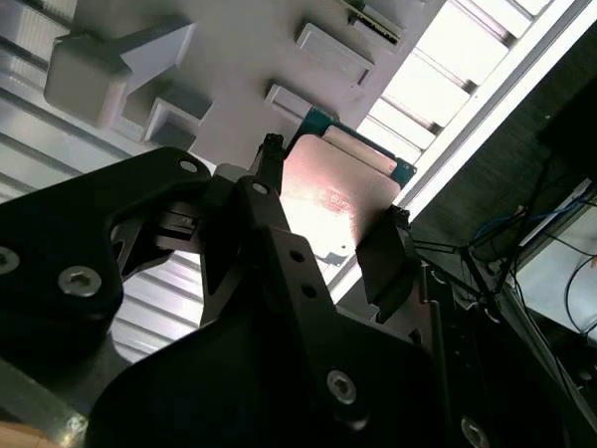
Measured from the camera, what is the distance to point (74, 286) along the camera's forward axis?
0.062 meters

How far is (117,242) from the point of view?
8.7cm

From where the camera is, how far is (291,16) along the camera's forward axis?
0.887ft

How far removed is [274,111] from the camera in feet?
1.007

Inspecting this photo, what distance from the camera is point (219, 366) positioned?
65mm

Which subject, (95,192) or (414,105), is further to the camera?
(414,105)

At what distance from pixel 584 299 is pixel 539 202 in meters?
0.428

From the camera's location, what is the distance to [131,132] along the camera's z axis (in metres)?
0.328

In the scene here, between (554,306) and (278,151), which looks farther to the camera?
(554,306)

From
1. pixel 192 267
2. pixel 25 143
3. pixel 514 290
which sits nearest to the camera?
pixel 25 143

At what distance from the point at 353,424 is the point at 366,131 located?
11.37 inches

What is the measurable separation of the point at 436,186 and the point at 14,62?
1.161 feet

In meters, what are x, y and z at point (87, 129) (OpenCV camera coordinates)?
(-0.177, -0.079, 0.328)

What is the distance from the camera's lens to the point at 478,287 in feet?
3.861

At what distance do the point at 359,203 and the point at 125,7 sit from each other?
236mm

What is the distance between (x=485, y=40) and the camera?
0.924 ft

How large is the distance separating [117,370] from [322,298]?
38mm

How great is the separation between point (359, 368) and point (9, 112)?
372 millimetres

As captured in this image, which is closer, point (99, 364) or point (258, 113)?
point (99, 364)

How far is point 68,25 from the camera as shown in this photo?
28.3cm

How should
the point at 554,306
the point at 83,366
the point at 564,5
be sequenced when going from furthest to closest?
the point at 554,306
the point at 564,5
the point at 83,366

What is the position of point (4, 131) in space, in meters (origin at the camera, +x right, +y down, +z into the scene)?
(-0.248, -0.078, 0.329)

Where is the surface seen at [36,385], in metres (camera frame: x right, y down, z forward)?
(-0.037, 0.023, 0.056)
